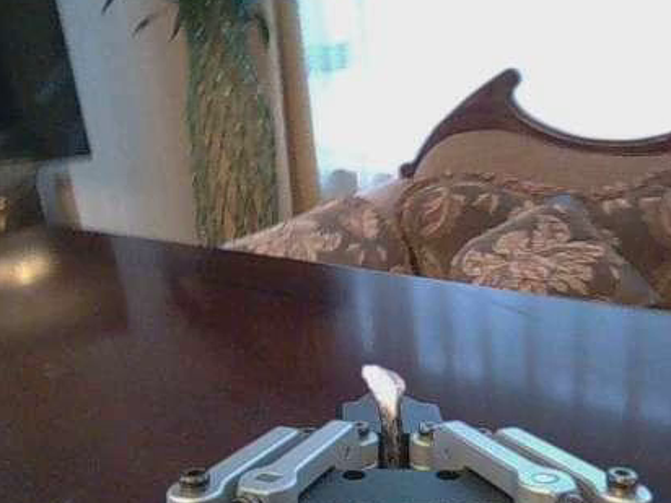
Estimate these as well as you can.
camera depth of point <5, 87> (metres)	2.22
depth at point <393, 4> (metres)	2.48
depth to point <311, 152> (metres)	2.83
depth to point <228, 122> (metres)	2.08
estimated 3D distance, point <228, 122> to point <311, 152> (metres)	0.78
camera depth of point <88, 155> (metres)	2.38
